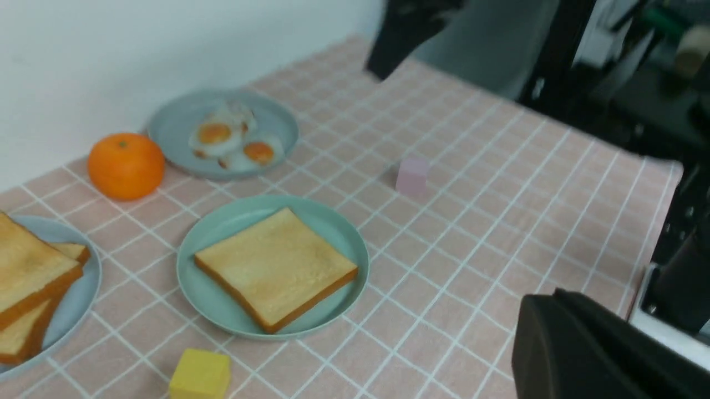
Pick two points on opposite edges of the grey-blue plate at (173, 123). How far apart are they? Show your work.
True size ≈ 19.5 cm
Edge pixels: (148, 134), (298, 134)
Apparent size = 298 - 148 = 150 px
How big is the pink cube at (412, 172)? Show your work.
True size ≈ 5.1 cm
Edge pixels: (409, 195), (414, 158)
Apparent size = √((414 - 409)² + (195 - 158)²) = 37 px
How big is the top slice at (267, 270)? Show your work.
True size ≈ 11.3 cm
Edge pixels: (231, 295), (318, 235)
Apparent size = √((318 - 231)² + (295 - 235)²) = 106 px
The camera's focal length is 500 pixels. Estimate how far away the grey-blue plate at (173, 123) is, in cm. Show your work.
Distance from the camera = focal length · true size / apparent size = 500 · 19.5 / 150 = 65.0 cm
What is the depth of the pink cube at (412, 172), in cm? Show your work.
Distance from the camera = focal length · true size / apparent size = 500 · 5.1 / 37 = 68.9 cm
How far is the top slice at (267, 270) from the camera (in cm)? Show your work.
Distance from the camera = focal length · true size / apparent size = 500 · 11.3 / 106 = 53.3 cm
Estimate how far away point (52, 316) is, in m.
0.443
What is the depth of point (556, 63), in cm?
95.0
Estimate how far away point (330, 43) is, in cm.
95.9
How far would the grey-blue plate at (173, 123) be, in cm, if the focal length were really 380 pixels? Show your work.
Distance from the camera = focal length · true size / apparent size = 380 · 19.5 / 150 = 49.4 cm
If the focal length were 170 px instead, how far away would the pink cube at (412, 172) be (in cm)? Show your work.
Distance from the camera = focal length · true size / apparent size = 170 · 5.1 / 37 = 23.4 cm
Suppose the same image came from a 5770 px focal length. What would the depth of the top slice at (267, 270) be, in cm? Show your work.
Distance from the camera = focal length · true size / apparent size = 5770 · 11.3 / 106 = 615.1 cm
